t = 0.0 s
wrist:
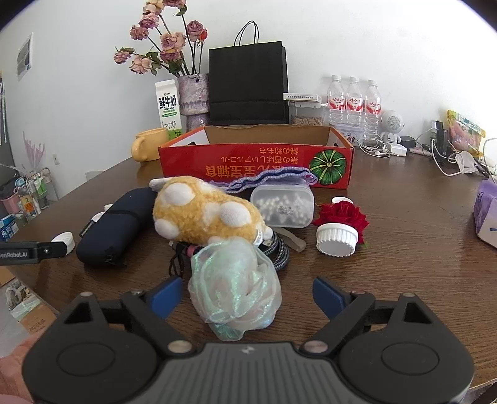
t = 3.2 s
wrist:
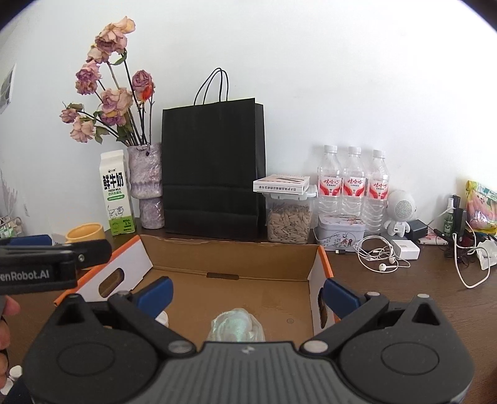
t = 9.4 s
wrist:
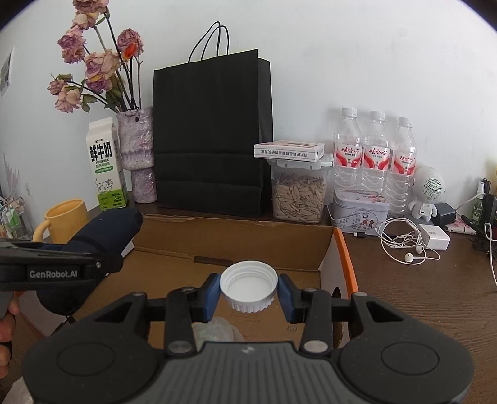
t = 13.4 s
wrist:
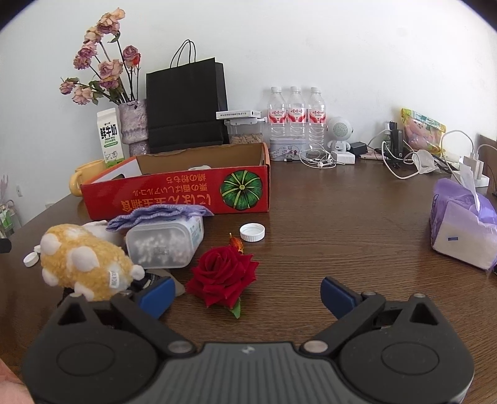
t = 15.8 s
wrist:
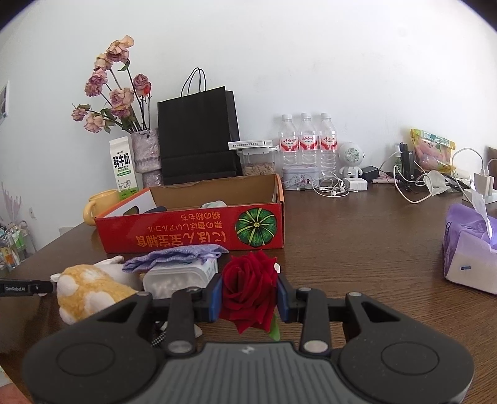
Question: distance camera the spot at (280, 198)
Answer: Around 0.323 m

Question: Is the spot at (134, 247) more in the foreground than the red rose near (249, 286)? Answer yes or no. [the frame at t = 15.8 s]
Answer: No

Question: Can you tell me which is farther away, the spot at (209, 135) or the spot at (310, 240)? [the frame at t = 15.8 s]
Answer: The spot at (209, 135)

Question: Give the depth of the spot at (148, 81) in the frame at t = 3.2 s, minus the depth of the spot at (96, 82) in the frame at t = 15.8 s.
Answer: -0.089 m

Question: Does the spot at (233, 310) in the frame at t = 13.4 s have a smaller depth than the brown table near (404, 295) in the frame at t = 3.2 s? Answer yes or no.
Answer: Yes

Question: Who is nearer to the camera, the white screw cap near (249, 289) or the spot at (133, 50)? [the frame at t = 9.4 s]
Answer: The white screw cap near (249, 289)

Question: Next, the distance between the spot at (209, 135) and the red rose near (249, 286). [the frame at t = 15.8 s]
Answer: Around 0.627 m

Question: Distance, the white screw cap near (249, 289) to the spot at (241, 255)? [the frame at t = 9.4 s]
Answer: Around 0.185 m

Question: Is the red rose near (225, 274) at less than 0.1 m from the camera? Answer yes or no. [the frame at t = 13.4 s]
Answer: No

